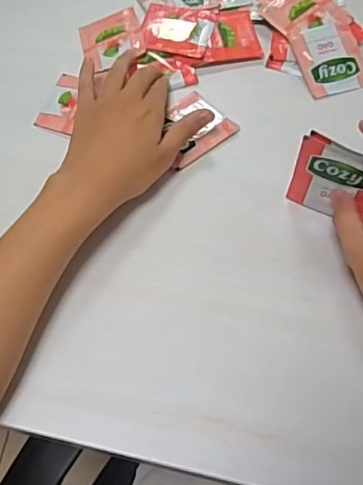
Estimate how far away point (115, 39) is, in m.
0.555
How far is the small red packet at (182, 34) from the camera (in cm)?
55.0
